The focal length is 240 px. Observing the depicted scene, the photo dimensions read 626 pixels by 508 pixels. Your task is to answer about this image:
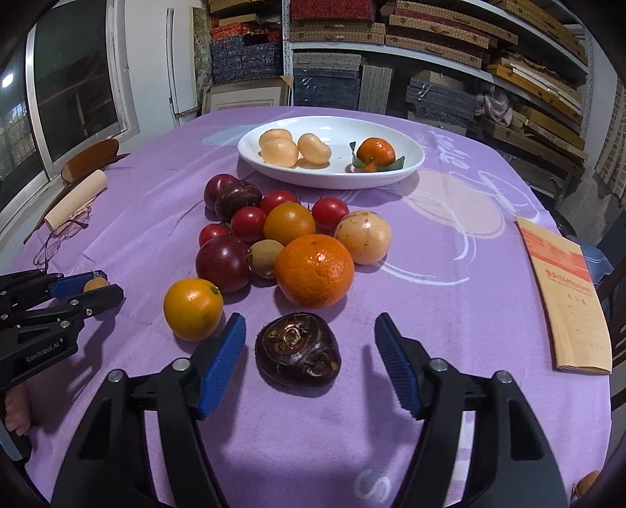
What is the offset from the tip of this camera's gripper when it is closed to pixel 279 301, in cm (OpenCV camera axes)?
(-2.1, -0.6, 3.4)

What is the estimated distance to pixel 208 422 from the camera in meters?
0.103

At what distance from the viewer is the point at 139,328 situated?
0.463 ft

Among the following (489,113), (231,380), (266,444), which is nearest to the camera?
(266,444)

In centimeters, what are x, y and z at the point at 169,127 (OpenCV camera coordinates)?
(-91.3, -85.6, 121.1)

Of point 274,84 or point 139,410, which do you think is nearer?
point 139,410

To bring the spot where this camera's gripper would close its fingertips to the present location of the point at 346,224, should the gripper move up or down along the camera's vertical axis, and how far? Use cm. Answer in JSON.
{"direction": "up", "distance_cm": 6.1}

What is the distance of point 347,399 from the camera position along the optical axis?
4.59 inches

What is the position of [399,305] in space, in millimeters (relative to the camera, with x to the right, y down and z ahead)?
(64, 34, 160)

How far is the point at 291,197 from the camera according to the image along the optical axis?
209mm

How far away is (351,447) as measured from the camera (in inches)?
3.78

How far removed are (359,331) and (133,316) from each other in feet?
0.556

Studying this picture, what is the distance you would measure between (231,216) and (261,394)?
0.478ft

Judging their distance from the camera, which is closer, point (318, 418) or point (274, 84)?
point (318, 418)

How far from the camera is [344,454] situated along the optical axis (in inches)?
3.67

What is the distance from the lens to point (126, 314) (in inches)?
5.80

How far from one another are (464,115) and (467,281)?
1.337m

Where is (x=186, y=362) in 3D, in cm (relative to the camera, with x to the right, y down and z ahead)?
(-4.3, 3.7, 7.1)

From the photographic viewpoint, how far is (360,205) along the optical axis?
245 millimetres

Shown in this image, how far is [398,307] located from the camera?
0.159 metres

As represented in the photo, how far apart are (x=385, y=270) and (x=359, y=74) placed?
1383 mm

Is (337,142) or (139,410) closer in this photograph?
(139,410)

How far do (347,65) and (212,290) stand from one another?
4.724 feet

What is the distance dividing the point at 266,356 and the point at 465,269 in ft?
0.588

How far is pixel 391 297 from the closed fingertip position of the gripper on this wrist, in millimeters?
69

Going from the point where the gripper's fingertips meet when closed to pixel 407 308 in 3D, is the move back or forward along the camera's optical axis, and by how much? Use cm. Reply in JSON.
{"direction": "forward", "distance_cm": 2.8}

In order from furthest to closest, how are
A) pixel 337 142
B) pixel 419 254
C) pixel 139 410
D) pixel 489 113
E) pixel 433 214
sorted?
pixel 489 113 > pixel 337 142 > pixel 433 214 > pixel 419 254 > pixel 139 410
